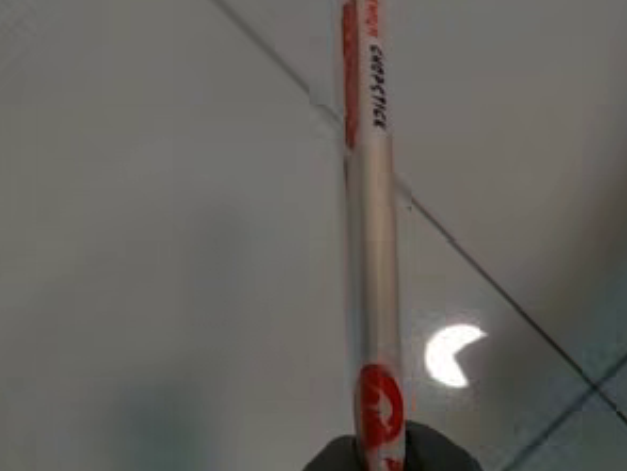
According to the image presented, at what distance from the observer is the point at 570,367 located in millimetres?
656

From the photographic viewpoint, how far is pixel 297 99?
2.232ft

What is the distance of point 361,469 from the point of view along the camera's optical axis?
91 mm

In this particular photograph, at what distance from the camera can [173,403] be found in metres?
0.642

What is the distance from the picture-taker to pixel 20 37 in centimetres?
69.2

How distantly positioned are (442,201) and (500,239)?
5.3 cm

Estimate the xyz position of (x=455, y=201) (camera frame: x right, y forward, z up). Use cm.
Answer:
(10.8, 67.3, 2.5)

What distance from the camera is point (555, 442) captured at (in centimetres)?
64.6

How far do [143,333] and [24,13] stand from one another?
266mm

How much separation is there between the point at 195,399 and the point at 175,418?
0.80 inches

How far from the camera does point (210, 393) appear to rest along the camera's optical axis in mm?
643

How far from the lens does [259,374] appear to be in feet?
2.119

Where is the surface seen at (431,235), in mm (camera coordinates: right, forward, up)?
(89, 668, -1)
